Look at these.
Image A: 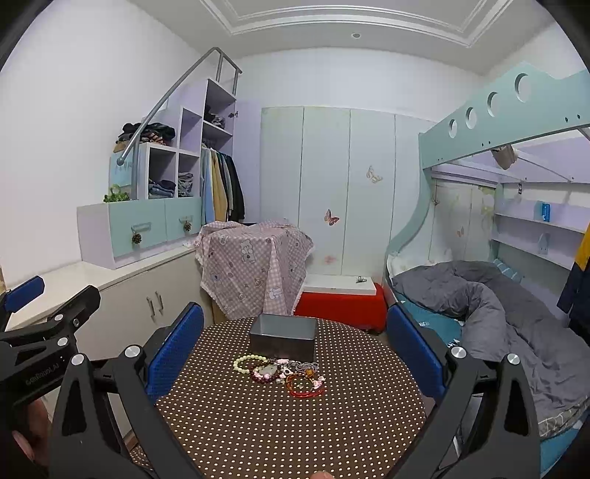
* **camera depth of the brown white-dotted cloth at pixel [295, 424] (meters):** 0.3
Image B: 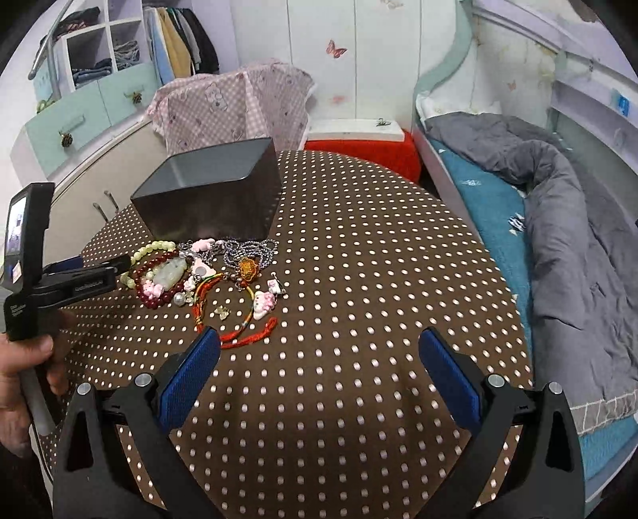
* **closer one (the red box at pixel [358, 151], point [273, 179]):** point [273, 179]
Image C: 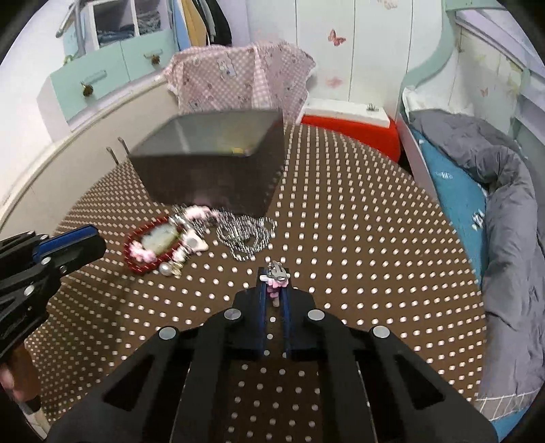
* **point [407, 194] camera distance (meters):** 0.2
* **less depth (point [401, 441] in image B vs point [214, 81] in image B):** point [401, 441] in image B
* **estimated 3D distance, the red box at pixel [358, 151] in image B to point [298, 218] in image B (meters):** 1.2
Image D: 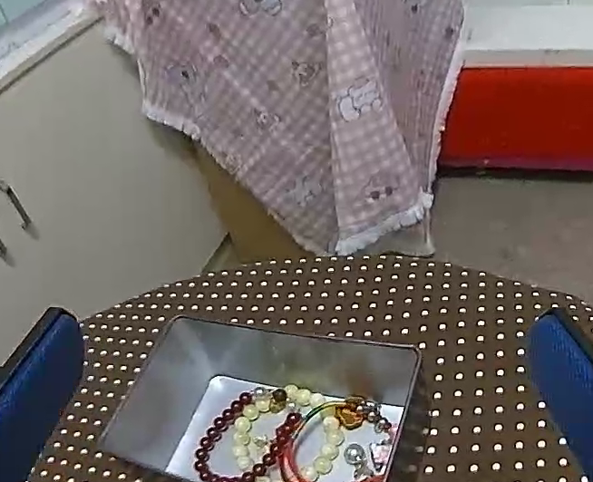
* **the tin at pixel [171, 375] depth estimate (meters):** 0.3
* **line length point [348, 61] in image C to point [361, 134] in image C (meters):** 0.6
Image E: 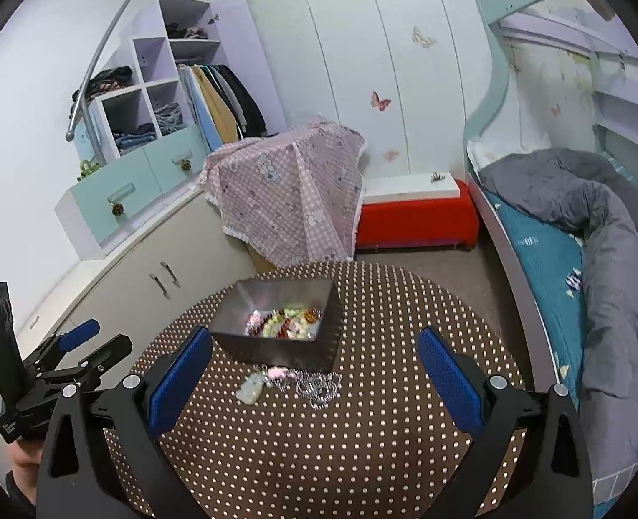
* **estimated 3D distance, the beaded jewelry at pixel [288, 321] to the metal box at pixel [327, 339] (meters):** 0.1
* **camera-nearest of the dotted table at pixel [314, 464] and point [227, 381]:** dotted table at pixel [314, 464]
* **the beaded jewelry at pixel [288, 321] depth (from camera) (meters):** 0.3
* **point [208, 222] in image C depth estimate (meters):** 0.2
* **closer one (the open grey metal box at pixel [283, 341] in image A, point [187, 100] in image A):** open grey metal box at pixel [283, 341] in image A
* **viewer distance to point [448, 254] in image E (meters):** 1.4
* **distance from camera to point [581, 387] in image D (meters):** 0.1
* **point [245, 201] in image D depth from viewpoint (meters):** 1.3
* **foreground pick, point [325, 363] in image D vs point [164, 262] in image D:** point [325, 363] in image D
